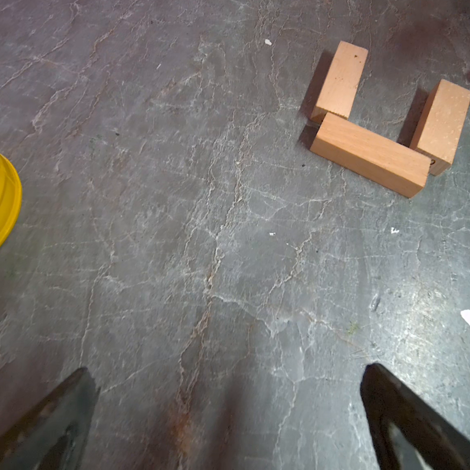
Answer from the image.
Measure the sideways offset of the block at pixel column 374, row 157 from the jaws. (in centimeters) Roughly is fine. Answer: Right by 10 centimeters.
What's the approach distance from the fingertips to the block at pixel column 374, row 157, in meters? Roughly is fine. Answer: 0.12 meters.
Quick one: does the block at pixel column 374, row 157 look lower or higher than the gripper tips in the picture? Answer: Higher.
